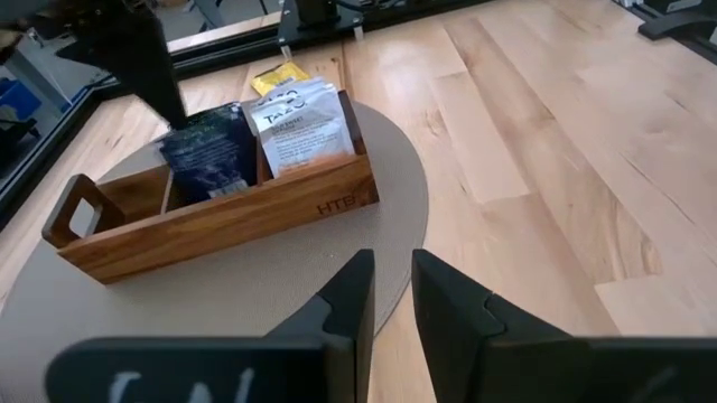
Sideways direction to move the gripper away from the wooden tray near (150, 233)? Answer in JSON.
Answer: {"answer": "right"}
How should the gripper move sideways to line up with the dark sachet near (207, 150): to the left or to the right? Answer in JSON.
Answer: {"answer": "left"}
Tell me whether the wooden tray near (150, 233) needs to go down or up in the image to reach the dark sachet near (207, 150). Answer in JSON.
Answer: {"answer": "up"}
